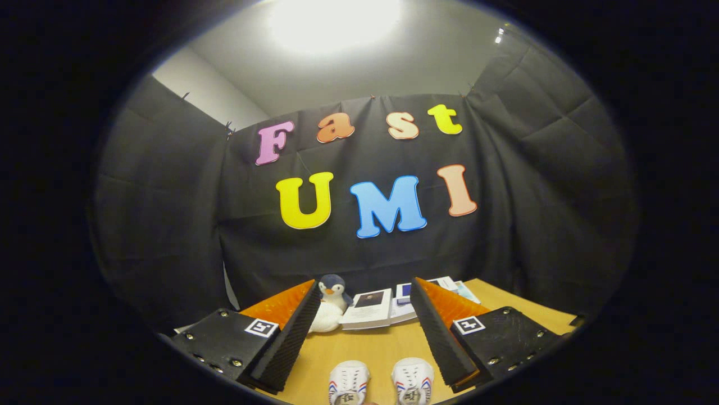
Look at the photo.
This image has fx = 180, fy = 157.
distance camera the plush penguin seen at [331, 306]
Give it in cm.
About 57.1cm.
Work out how far the tabletop seen at [365, 346] is from the camera's viewpoint. Give it in cm.
41.5cm, roughly.
Is the open booklet seen at [373, 308] farther from the camera than the spot at [438, 185], or is it the other way around?
The spot at [438, 185] lies farther out.
Along the viewing direction, how far away is the spot at [385, 139]? Give it in cm.
It's roughly 98.1cm from the lens.
Work out how far the tabletop seen at [365, 346] is from the plush penguin seen at [331, 306]. Give it in cm.
Best guess: 21.3cm.
